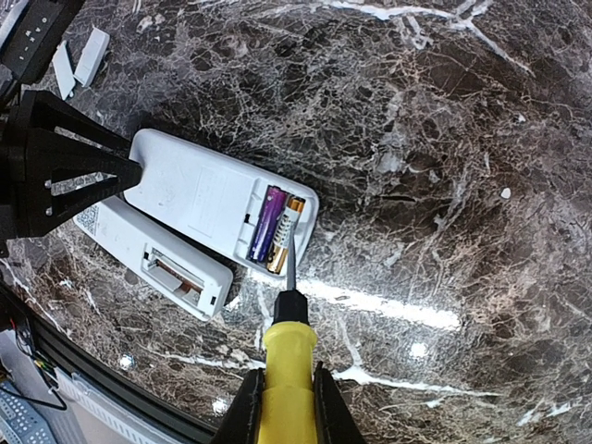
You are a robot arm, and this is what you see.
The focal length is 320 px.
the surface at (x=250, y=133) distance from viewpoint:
0.180 m
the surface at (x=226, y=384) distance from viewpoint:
0.225 m
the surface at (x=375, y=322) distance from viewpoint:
0.175 m
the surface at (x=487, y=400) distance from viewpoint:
0.158 m
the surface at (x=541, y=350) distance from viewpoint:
0.142 m
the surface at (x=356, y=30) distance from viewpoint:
0.148 m
